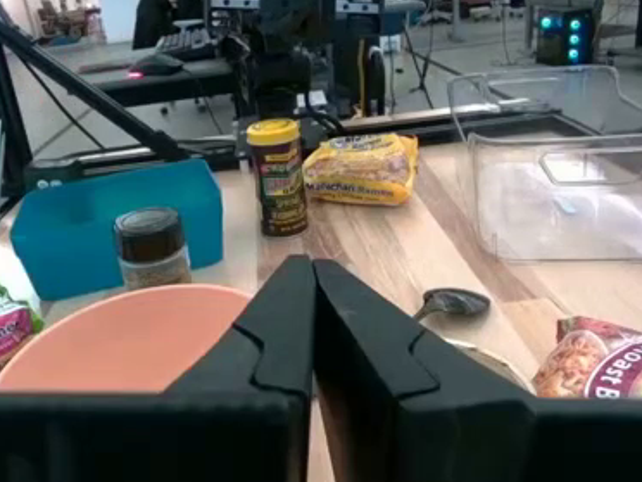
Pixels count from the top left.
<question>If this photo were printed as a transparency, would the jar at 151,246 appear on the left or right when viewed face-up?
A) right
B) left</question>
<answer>B</answer>
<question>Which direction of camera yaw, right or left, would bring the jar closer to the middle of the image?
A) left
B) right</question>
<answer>A</answer>
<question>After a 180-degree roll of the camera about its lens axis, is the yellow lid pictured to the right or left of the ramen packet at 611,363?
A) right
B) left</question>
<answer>A</answer>
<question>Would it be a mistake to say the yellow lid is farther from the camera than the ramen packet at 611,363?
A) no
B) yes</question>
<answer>A</answer>
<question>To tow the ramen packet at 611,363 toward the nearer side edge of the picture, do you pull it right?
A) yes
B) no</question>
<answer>A</answer>
